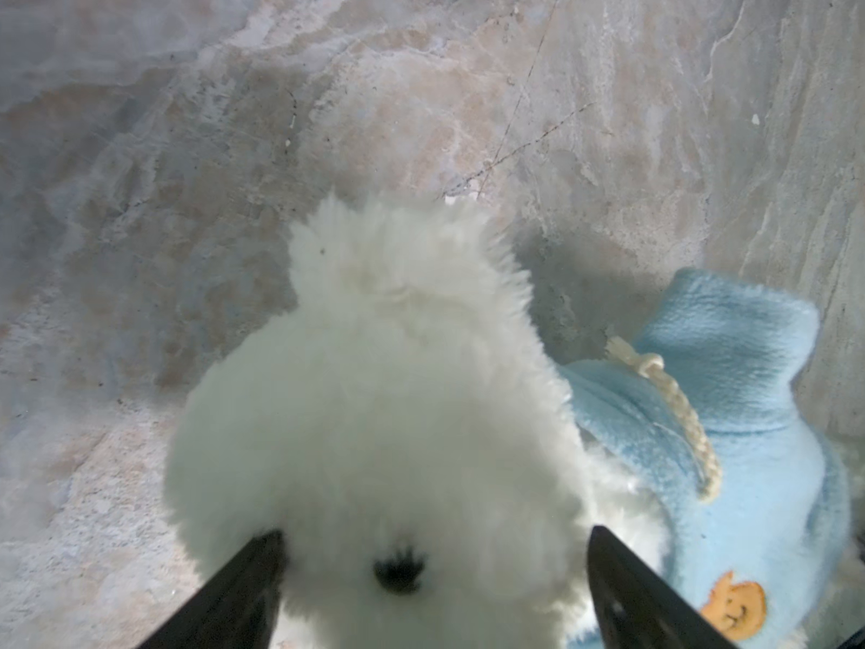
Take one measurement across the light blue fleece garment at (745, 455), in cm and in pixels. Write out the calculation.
Physical size ≈ 13.7 cm
Edges: (662, 302), (821, 593)
Apparent size = √((821 − 662)² + (593 − 302)²) = 332 px
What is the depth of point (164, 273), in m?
0.136
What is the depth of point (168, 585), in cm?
14.3
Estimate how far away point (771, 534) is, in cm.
13.9
